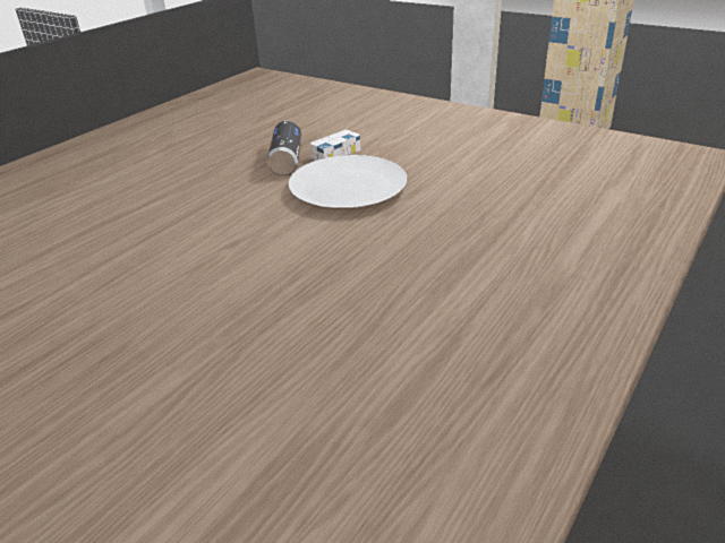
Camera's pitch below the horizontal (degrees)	34 degrees
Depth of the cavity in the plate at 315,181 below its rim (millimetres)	13 millimetres
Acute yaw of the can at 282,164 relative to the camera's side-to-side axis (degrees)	89 degrees
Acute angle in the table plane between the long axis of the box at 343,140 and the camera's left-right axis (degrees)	43 degrees
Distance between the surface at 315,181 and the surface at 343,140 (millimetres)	120 millimetres
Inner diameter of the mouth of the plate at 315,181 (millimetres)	191 millimetres
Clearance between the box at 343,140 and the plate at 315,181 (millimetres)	10 millimetres
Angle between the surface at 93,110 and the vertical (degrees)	0 degrees
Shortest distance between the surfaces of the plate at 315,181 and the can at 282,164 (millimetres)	9 millimetres
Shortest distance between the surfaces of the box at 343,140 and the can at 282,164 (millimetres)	19 millimetres
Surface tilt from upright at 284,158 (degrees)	0 degrees
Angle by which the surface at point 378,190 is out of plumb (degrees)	89 degrees
